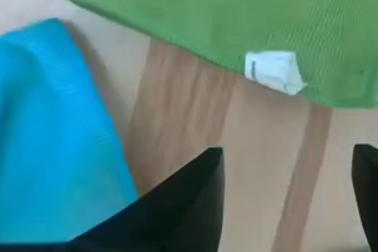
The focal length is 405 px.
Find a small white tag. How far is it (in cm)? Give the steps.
Location: (272, 70)
Edges: (245, 73), (300, 73)
Span in the image = 300 - 245 = 55 px
True span ≈ 2.6 cm
Distance from the camera = focal length * true span / span in the image = 405 * 2.6 / 55 = 19.1 cm
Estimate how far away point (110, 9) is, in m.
0.19
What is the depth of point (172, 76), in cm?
20.4
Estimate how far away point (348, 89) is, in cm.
21.9
